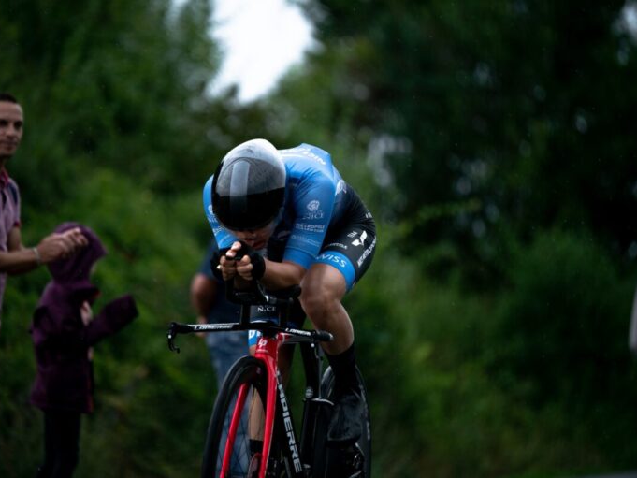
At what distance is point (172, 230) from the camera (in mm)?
28310

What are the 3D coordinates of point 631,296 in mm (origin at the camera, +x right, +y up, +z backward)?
(5729, -1043, -39977)

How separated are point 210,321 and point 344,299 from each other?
7.28 m

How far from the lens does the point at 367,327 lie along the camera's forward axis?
25.0m

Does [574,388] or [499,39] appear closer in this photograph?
[574,388]

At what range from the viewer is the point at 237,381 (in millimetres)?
10367

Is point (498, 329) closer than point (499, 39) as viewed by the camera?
Yes

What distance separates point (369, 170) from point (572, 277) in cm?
757

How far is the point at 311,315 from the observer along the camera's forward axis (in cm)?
1190

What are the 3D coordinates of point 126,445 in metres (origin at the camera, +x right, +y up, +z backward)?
(-1.74, -1.88, -19.84)

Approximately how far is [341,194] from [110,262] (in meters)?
10.7

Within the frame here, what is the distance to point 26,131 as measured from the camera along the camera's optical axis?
75.6 ft

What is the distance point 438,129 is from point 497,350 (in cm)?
1974

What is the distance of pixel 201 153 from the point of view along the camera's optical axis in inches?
1405

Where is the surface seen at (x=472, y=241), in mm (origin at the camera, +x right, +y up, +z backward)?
(3866, -70, -54756)

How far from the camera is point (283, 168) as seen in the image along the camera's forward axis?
11015mm

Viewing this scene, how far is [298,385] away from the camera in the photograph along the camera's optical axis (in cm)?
2134

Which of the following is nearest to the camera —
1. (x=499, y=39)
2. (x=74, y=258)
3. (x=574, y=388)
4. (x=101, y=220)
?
(x=74, y=258)

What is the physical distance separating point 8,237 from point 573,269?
26.9 m

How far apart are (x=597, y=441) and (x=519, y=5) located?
837 inches

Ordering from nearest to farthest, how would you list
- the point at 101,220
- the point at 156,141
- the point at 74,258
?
the point at 74,258 < the point at 101,220 < the point at 156,141

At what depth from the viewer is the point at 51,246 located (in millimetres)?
13357

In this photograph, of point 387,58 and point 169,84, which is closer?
point 169,84
